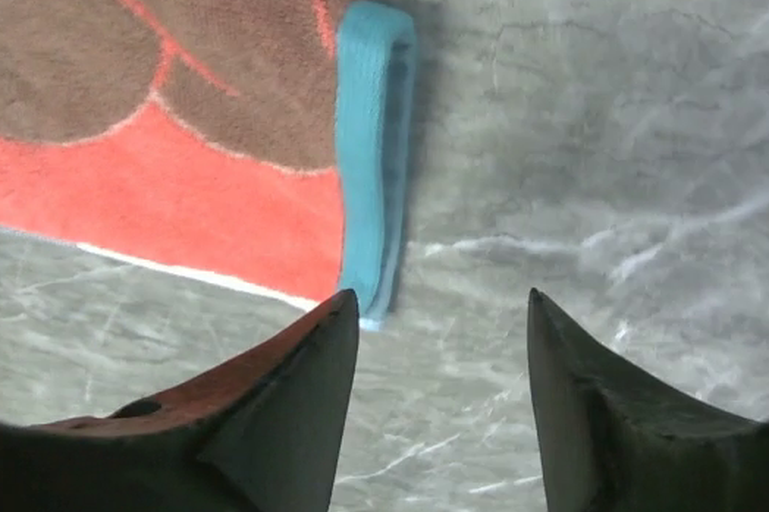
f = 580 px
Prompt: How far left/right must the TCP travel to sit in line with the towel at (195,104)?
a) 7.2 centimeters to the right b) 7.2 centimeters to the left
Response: b

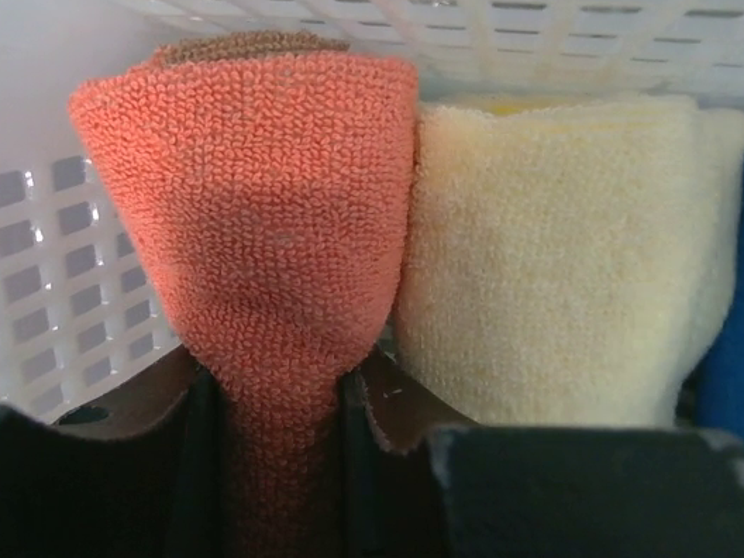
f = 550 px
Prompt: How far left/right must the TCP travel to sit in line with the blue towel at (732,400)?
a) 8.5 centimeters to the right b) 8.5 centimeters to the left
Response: a

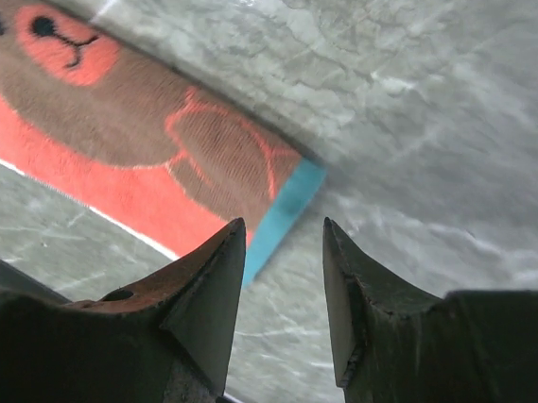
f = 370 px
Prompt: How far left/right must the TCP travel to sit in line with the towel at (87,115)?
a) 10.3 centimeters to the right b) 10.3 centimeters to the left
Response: b

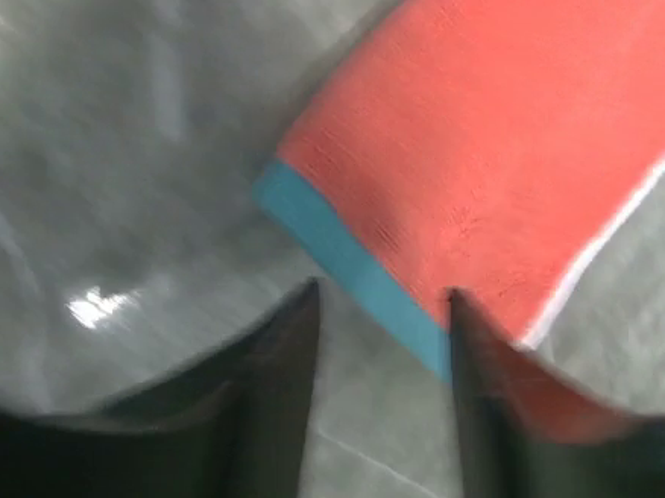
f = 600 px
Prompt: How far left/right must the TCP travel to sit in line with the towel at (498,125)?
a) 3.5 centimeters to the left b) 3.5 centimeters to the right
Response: b

